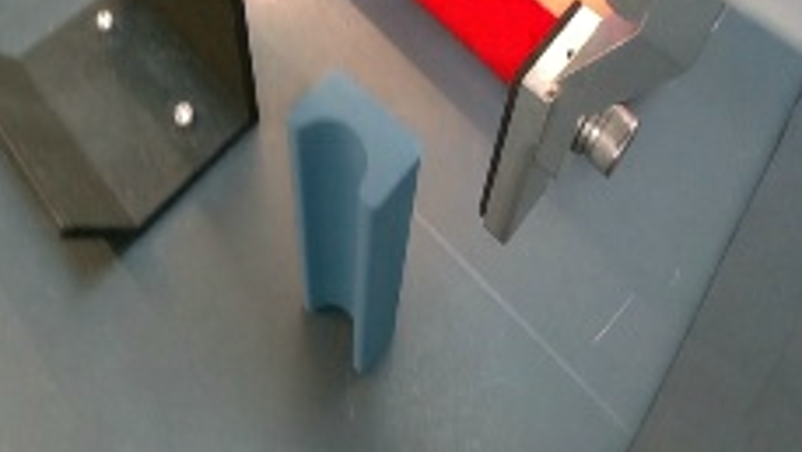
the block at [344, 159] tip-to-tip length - 10.4cm
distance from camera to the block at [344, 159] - 17.9cm
